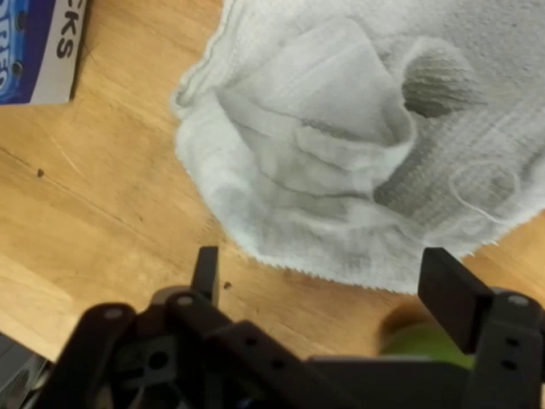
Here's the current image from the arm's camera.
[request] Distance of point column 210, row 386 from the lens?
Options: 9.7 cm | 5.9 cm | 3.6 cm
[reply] 9.7 cm
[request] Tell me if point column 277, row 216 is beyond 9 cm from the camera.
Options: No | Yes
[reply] Yes
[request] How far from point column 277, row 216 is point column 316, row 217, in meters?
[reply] 0.020 m
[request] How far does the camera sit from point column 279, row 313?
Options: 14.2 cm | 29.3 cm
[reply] 29.3 cm
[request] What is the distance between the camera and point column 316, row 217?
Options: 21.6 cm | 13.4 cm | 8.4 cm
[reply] 21.6 cm
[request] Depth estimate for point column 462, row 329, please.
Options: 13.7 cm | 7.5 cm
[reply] 13.7 cm
